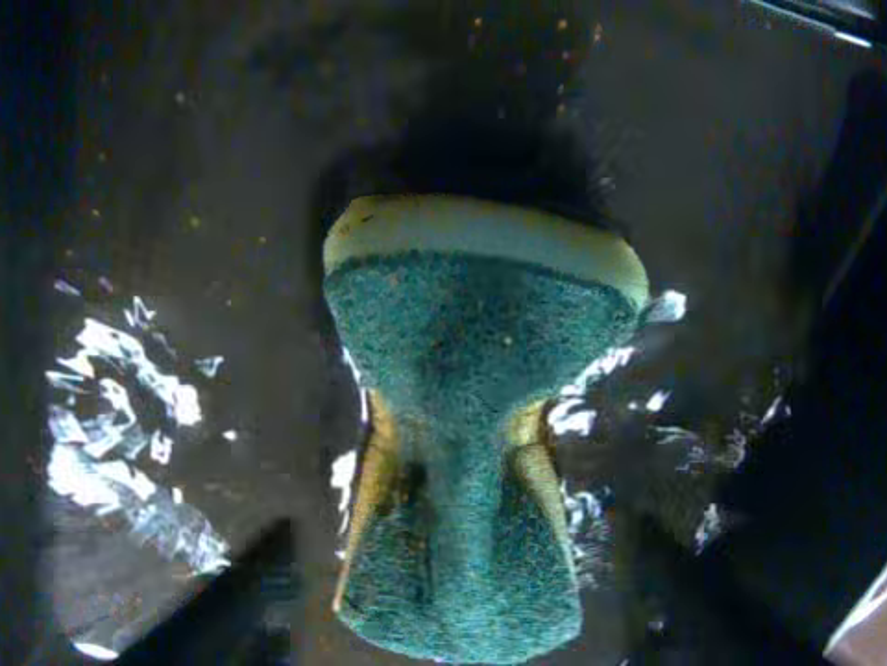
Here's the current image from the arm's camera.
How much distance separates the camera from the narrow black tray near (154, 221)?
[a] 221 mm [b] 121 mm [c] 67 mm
b
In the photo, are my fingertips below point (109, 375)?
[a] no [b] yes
b
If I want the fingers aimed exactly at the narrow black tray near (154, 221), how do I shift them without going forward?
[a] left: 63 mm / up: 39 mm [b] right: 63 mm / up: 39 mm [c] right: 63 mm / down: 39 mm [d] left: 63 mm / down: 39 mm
a
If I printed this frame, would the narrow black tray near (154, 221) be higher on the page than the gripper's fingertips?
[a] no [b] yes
b
